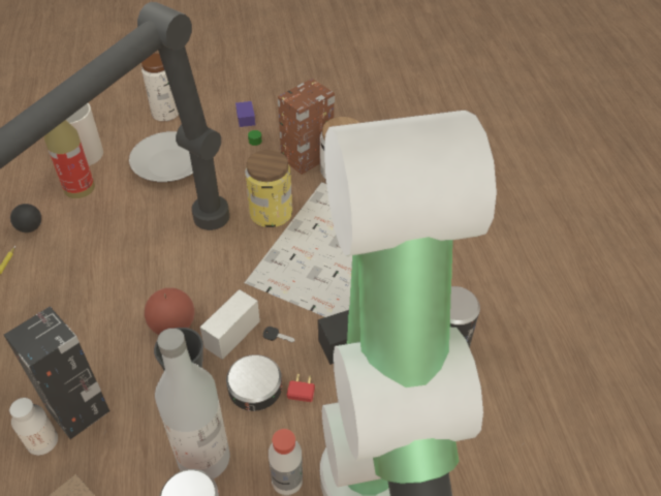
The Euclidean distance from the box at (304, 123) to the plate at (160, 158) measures 33cm.
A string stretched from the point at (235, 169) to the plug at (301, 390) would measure 55cm.
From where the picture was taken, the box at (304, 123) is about 135cm away.
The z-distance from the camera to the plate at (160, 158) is 146cm.
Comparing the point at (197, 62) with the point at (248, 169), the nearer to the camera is the point at (248, 169).
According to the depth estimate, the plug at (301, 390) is 109cm from the camera.
